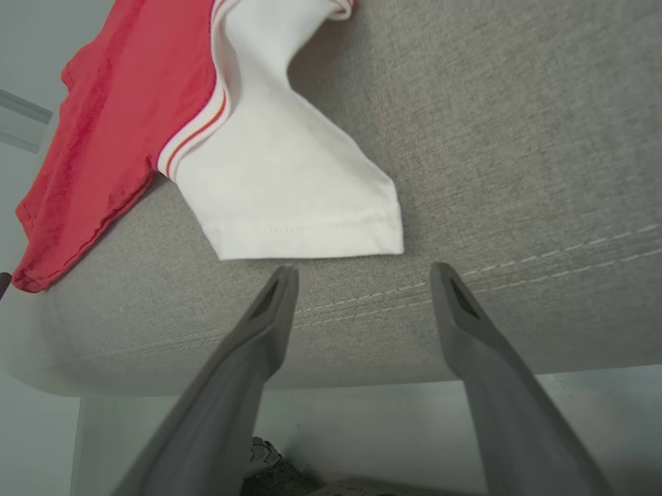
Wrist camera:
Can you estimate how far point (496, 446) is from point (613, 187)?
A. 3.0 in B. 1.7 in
A
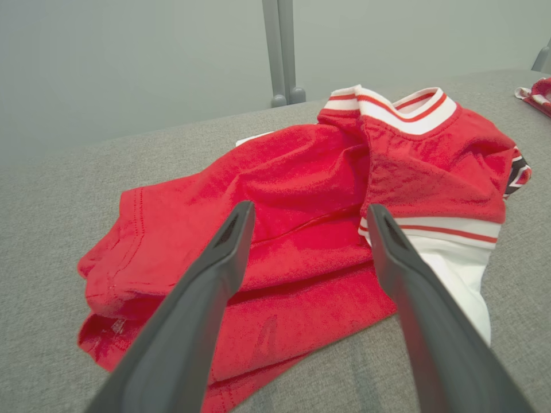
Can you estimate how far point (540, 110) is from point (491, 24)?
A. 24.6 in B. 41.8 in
A
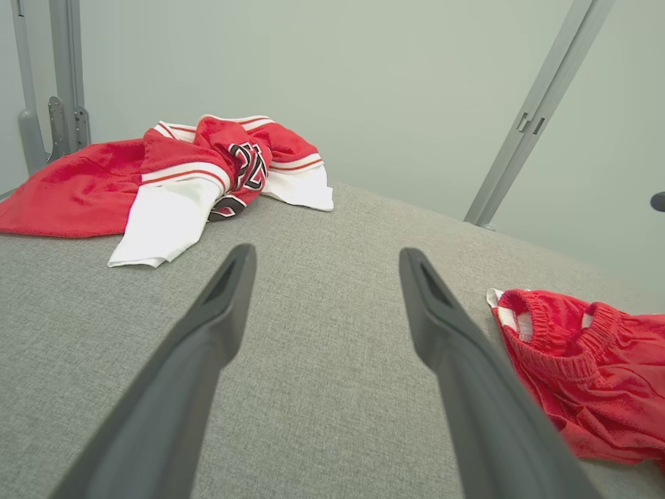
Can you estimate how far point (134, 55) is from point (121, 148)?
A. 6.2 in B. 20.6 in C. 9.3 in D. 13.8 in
B
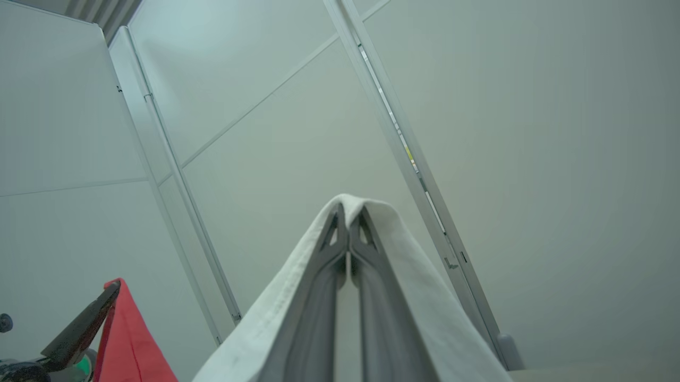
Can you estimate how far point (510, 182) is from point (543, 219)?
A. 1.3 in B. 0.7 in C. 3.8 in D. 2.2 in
C
